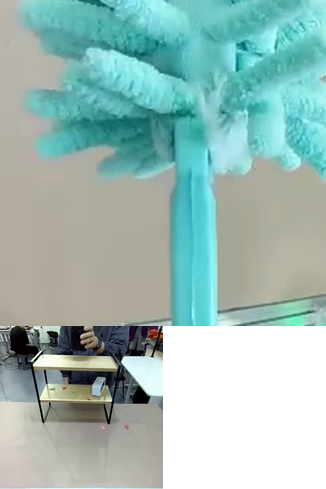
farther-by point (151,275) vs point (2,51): 135 mm
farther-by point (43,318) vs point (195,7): 345 mm
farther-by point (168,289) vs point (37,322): 92 mm
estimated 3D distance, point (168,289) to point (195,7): 459 mm
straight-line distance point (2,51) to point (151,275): 251 mm
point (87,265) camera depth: 482 mm
